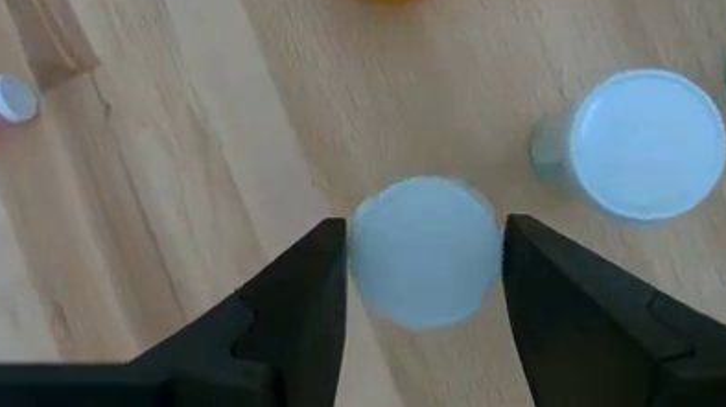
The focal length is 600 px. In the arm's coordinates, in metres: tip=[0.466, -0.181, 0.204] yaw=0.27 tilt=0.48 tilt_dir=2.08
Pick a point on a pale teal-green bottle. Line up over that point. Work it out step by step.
Pale teal-green bottle: at (422, 251)
Where the gripper would land: (430, 241)
Gap right in the image ≈ -0.001 m
Gap up in the image ≈ -0.001 m
Image right, in the arm's axes = (cos(yaw), sin(yaw)) = (cos(0.27), sin(0.27)) = (0.964, 0.267)
Image up, in the arm's axes = (-sin(yaw), cos(yaw)) = (-0.267, 0.964)
Move = gap right × image right + gap up × image up = -0.001 × (0.964, 0.267) + (-0.001) × (-0.267, 0.964) = (-0.001, -0.001) m
Goal = tip + move = (0.466, -0.181) + (-0.001, -0.001) = (0.465, -0.182) m
Length of the move = √((-0.001)² + (-0.001)²) = 0.001 m
Already lined up (within 0.02 m)? 0.001 < 0.02, so yes
